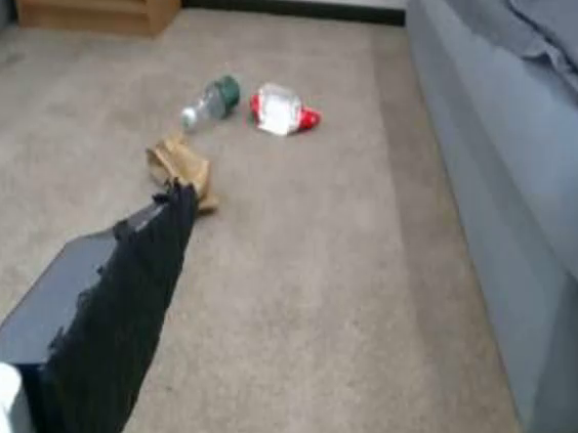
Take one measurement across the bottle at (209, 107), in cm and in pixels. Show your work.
Physical size ≈ 15.0 cm
Edges: (185, 131), (236, 82)
Apparent size = √((236 − 185)² + (131 − 82)²) = 71 px
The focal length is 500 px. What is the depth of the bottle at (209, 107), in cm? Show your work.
Depth = focal length × physical size / apparent size = 500 × 15.0 / 71 = 105.6 cm
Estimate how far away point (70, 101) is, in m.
1.141
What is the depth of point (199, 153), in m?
1.023
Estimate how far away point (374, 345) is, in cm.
68.1
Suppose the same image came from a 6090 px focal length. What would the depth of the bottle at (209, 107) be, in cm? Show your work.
Depth = focal length × physical size / apparent size = 6090 × 15.0 / 71 = 1286.6 cm
